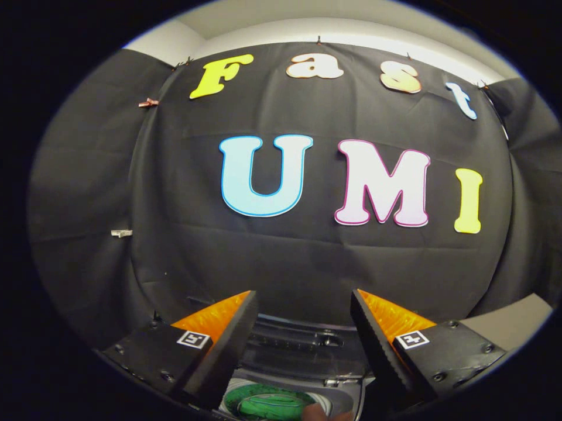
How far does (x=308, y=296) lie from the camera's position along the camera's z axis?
0.621 metres

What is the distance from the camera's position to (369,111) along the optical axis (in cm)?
57.1

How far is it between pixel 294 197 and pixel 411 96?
720mm

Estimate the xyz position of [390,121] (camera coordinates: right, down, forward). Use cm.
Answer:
(39.0, -39.0, 55.9)

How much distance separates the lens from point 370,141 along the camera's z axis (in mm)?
576

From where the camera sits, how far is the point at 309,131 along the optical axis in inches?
24.07

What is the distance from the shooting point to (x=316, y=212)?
614mm

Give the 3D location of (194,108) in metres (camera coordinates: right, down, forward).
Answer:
(-0.414, -0.530, 0.689)

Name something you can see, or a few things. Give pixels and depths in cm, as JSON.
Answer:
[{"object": "black cloth wall", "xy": [302, 257], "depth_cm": 62.4}, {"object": "washing machine", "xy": [302, 345], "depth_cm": 22.1}]

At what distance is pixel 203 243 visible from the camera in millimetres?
684

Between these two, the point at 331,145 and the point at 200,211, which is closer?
the point at 331,145

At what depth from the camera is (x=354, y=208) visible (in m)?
0.593

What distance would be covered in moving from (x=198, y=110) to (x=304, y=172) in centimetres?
58.4

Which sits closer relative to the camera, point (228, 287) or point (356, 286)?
point (356, 286)

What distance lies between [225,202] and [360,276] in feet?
1.859

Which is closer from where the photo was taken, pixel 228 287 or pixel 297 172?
pixel 297 172

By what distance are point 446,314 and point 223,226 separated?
1085 millimetres

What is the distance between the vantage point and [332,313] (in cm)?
60.5
